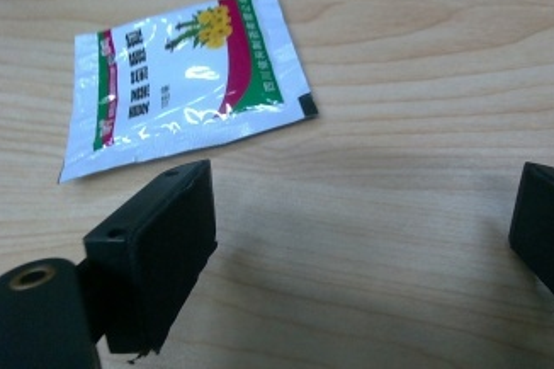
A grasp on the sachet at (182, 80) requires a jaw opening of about 8.5 cm.
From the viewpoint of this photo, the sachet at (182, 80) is 13.2 cm away.
